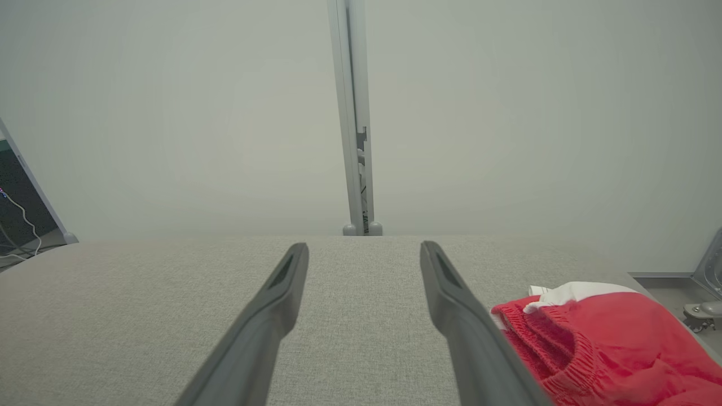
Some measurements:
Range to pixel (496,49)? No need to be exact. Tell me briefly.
Pixel (496,49) has a depth from the camera of 57 cm.
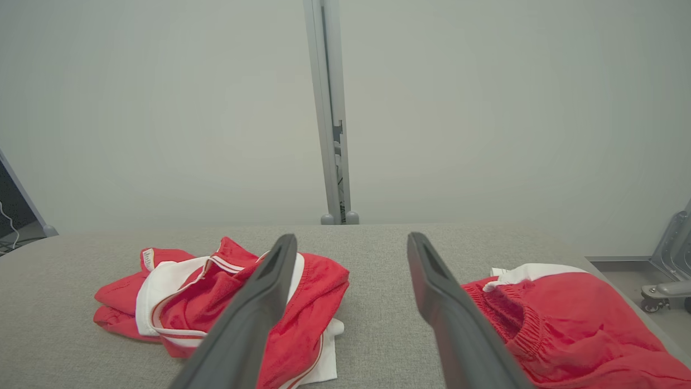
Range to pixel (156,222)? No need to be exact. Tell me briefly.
Pixel (156,222) has a depth from the camera of 86 cm.
